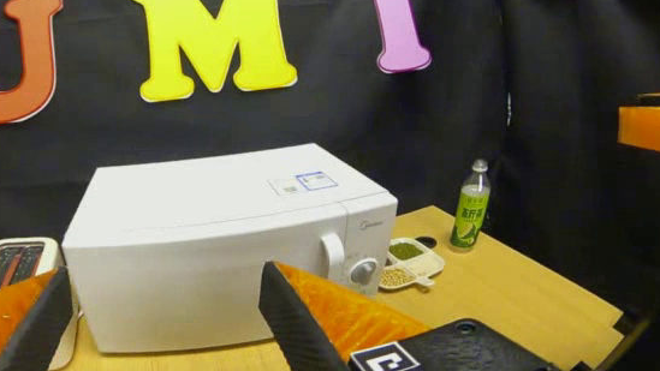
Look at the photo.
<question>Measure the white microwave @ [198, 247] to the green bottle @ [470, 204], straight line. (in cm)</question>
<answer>55 centimetres</answer>
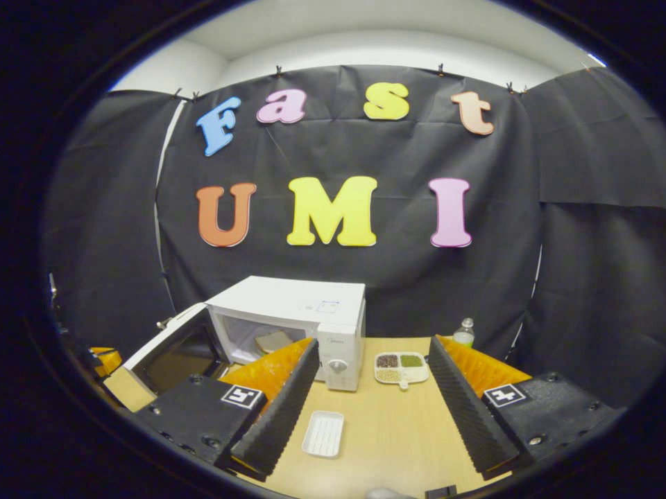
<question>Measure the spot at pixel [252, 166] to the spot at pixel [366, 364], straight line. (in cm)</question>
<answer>93 centimetres</answer>
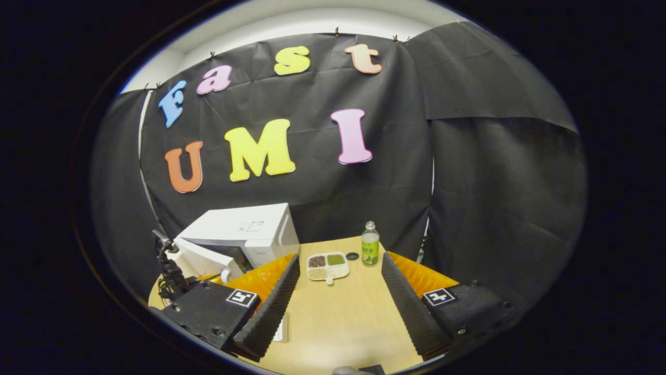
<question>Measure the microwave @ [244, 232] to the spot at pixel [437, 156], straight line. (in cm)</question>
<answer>96 centimetres</answer>
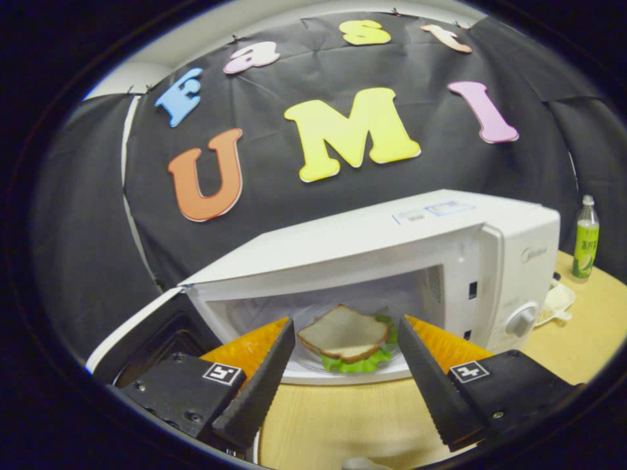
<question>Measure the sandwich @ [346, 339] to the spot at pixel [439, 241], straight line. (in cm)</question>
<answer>24 centimetres</answer>
